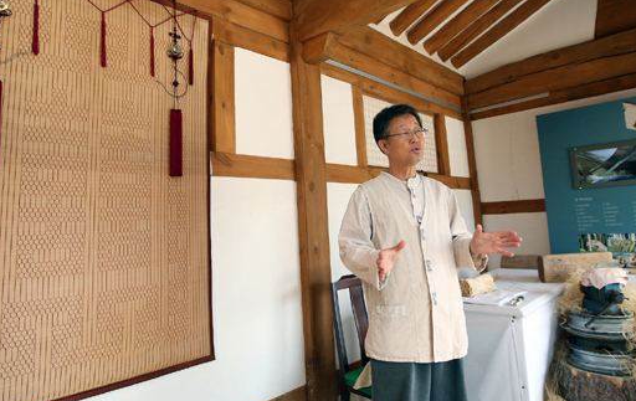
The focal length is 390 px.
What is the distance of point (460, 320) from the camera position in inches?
67.0

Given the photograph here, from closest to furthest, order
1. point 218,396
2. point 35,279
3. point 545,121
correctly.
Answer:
point 35,279
point 218,396
point 545,121

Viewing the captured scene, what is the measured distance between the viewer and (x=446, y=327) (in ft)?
5.35

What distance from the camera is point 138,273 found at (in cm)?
179

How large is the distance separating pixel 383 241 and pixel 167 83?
134 centimetres

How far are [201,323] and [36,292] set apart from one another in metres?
0.77

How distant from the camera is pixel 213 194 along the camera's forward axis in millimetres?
2128

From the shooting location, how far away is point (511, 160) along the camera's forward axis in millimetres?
4624

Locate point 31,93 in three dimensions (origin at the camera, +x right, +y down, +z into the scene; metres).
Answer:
(-1.19, -0.44, 1.53)

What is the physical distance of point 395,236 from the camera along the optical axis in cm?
167

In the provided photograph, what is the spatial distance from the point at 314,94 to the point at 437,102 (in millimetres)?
2086

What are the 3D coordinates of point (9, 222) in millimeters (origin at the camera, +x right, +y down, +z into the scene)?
(-1200, 87, 1445)

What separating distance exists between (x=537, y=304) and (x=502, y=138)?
9.52ft

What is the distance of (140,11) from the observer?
1.91m

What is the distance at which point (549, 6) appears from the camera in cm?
427

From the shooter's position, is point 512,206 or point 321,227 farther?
point 512,206

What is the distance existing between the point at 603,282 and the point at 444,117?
101 inches

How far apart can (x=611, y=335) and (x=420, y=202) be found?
4.65 feet

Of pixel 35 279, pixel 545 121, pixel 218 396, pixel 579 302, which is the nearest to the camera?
pixel 35 279

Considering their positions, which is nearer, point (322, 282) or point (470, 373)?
point (470, 373)

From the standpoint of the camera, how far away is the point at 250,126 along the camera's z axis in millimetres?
2378

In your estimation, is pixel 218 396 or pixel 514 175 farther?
pixel 514 175

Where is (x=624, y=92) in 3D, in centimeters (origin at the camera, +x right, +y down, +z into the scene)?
(290, -104, 399)
